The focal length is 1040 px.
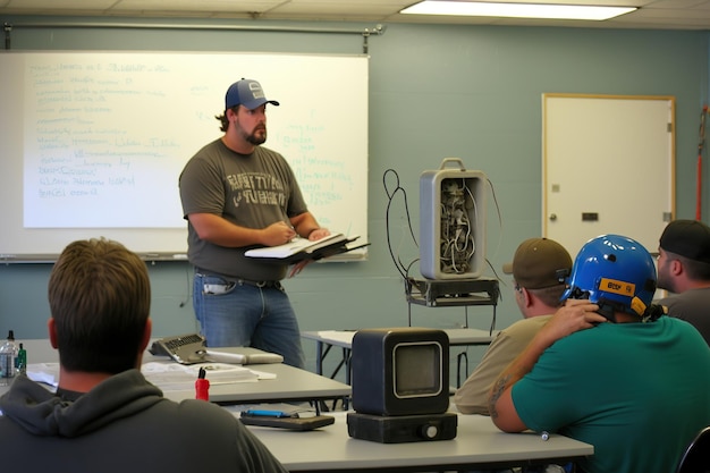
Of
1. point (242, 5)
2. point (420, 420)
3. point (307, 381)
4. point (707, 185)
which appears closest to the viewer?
point (420, 420)

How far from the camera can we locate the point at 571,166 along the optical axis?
299 inches

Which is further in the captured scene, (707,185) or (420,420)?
(707,185)

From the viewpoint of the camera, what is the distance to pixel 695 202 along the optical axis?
785 centimetres

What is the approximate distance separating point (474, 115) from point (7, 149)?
10.5ft

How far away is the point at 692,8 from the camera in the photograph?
22.9 feet

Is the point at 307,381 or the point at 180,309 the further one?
the point at 180,309

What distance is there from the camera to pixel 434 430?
2510 mm

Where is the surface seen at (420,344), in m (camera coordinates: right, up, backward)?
(0.16, -0.27, -2.57)

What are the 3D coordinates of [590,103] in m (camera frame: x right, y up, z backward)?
(1.73, 0.98, -7.61)

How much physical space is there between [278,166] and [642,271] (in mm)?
2514

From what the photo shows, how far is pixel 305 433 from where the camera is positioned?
257 centimetres

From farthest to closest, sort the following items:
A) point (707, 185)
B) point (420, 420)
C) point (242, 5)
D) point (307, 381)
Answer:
point (707, 185) > point (242, 5) > point (307, 381) > point (420, 420)

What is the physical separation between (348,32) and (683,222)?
12.1ft

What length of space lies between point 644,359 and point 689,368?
13 centimetres

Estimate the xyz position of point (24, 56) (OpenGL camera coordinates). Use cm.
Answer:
(-212, 116, -664)

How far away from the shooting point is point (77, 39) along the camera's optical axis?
6762 mm

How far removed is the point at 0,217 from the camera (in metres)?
6.64

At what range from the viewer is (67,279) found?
156 centimetres

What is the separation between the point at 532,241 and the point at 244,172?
1.82m

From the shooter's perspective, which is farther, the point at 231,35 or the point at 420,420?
the point at 231,35

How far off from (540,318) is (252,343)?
184 cm

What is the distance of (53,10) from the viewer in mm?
6672
